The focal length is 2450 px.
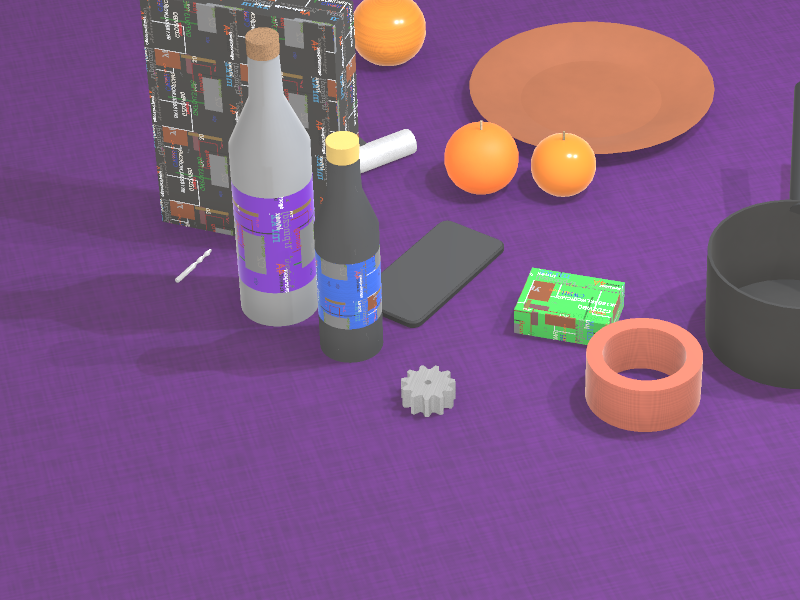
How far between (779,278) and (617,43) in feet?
1.46

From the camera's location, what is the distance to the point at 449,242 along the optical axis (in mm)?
2431

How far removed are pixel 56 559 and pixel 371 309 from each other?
384mm

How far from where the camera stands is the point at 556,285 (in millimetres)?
2335

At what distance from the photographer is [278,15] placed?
2283 millimetres

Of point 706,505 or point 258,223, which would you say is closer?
point 706,505

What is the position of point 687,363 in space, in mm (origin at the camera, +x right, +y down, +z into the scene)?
(259, 57, 2209)

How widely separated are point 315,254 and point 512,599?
0.40m

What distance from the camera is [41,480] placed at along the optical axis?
217.7 cm

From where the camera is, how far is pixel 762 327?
2218 mm

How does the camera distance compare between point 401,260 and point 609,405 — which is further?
point 401,260

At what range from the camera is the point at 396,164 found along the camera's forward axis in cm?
255.6

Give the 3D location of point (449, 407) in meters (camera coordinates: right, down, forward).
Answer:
(0.045, 0.098, 2.241)

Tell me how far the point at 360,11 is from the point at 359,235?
0.53 meters

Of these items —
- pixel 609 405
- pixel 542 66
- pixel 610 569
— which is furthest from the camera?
pixel 542 66

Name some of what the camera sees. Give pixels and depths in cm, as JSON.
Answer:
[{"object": "phone", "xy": [435, 272], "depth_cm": 239.2}]

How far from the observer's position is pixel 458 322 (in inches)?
92.21

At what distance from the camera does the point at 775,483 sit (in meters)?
2.15
